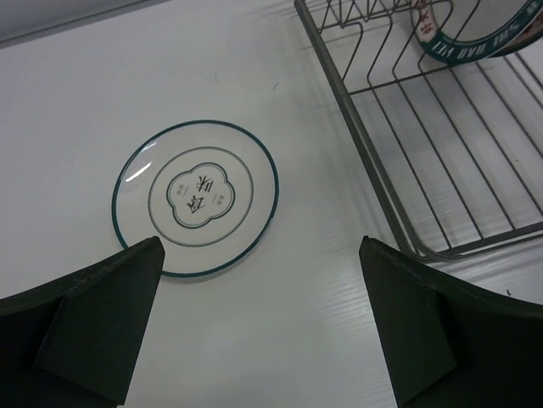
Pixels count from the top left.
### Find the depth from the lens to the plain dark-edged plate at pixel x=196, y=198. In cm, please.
About 36.1 centimetres

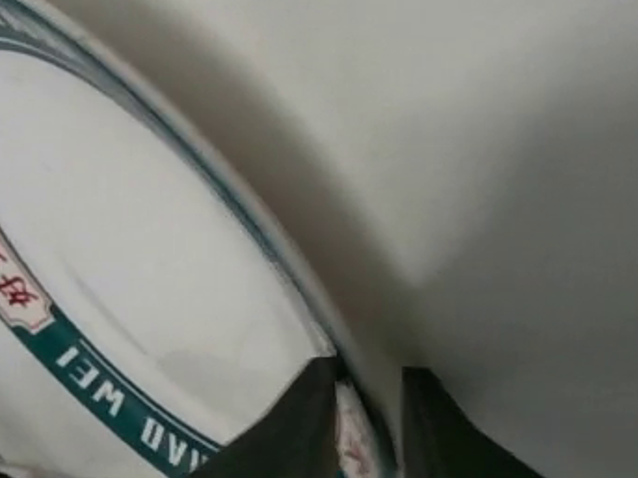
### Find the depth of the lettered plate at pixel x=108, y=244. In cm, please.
About 19.3 centimetres

